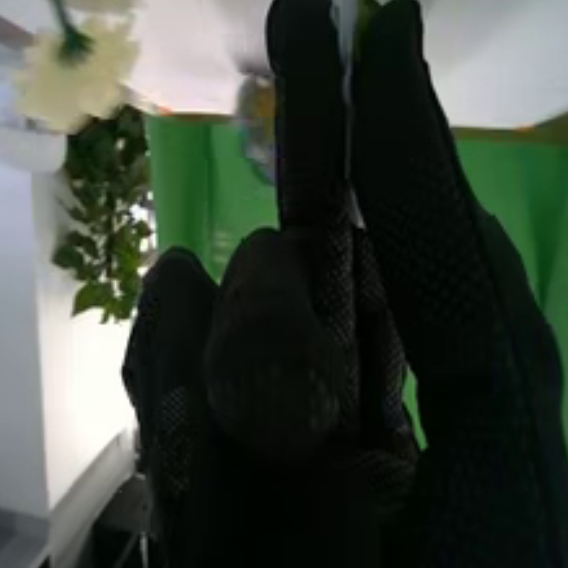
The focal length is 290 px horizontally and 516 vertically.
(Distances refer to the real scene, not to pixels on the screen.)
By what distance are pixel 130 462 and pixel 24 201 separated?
177.9 cm

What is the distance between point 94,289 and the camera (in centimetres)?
258.8

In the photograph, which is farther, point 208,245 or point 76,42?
point 208,245

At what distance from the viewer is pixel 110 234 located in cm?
262.3

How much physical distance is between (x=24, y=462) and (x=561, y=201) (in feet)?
11.802

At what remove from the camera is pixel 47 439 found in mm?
2434

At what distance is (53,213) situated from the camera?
2394 millimetres

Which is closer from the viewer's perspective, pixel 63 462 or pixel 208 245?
pixel 208 245

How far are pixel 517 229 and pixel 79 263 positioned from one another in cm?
301.2

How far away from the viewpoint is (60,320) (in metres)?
2.484

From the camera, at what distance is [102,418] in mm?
2927

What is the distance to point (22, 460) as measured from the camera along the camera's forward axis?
2.445m

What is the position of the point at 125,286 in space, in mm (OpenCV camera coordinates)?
(-1456, 14, 2703)

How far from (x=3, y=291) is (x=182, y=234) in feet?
6.837

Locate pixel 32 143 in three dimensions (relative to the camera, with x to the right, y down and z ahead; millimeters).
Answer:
(-1847, -579, 2153)

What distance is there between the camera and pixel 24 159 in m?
2.145

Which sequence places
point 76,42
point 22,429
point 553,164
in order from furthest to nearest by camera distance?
1. point 22,429
2. point 553,164
3. point 76,42

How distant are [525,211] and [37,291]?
10.165ft

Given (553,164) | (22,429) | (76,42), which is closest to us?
(76,42)

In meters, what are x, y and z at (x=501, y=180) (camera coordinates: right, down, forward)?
(0.805, -0.216, 1.061)

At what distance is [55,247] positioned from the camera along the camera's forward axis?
2420 mm

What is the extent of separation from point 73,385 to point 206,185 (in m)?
2.197

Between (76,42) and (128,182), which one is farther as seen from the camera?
(128,182)
